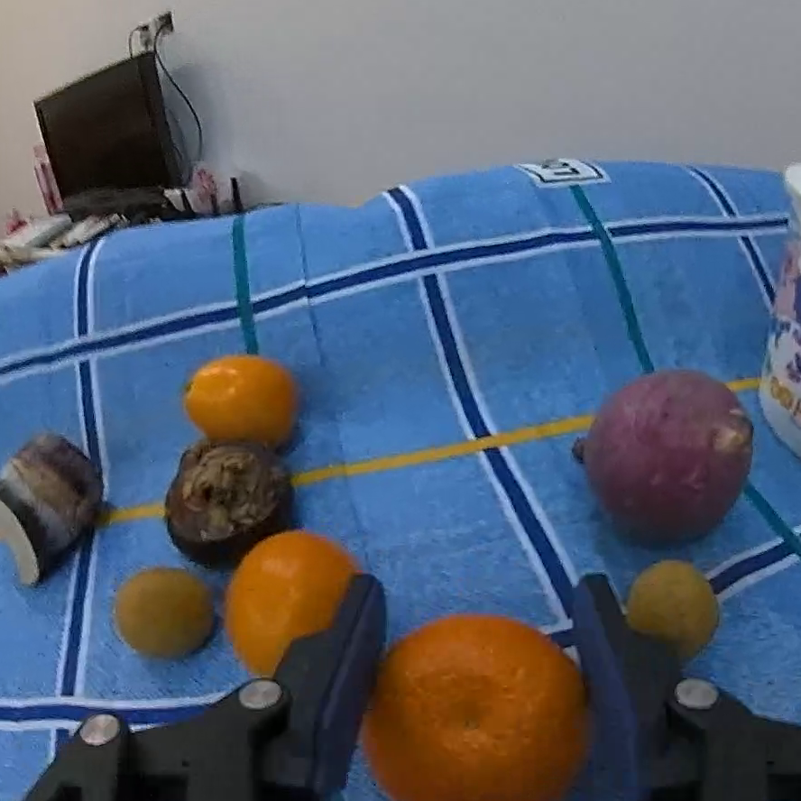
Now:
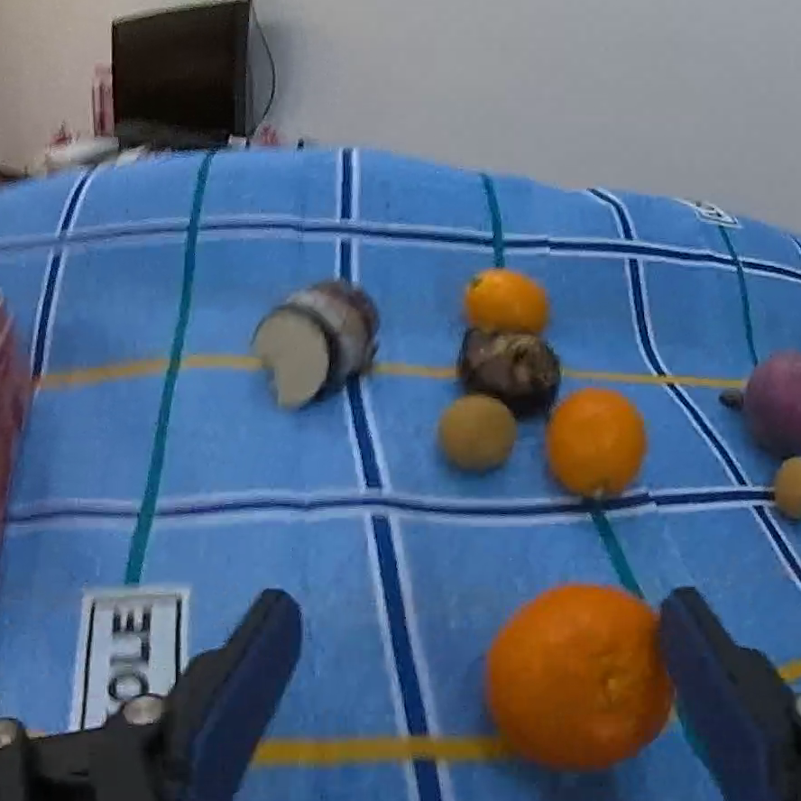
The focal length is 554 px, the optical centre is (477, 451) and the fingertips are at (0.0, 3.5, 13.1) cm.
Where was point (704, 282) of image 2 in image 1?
[548, 276]
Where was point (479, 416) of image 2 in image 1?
[145, 594]
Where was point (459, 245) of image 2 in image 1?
[200, 329]
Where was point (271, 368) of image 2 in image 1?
[10, 545]
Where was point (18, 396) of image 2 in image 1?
out of view
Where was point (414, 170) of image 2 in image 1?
[156, 243]
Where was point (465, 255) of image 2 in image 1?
[207, 339]
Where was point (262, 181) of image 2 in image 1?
[14, 312]
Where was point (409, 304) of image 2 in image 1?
[157, 418]
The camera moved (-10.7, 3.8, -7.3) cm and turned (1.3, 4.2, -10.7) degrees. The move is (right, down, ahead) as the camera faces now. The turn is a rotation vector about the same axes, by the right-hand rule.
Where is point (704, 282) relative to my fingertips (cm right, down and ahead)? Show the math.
Same point in image 1: (548, 276)
Lens distortion: too large to triangulate
Estimated depth ≈ 29.5 cm
Right of the camera ≈ 13.3 cm
Down from the camera ≈ -9.9 cm
Offset = (right, down, depth) − fingertips = (13.3, -9.9, 29.5) − (0.0, 3.5, 13.1) = (13.3, -13.4, 16.4) cm
Between the fingers? no
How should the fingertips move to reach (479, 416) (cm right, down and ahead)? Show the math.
Same point in image 1: (145, 594)
Lens distortion: too large to triangulate
Estimated depth ≈ 19.2 cm
Right of the camera = (x − centre x) × depth / focal length = (479 − 477) × 19.2 / 554 = 0.1 cm
Down from the camera = (y − centre y) × depth / focal length = (416 − 451) × 19.2 / 554 = -1.2 cm
Offset = (right, down, depth) − fingertips = (0.1, -1.2, 19.2) − (0.0, 3.5, 13.1) = (0.1, -4.7, 6.1) cm
Between the fingers? no
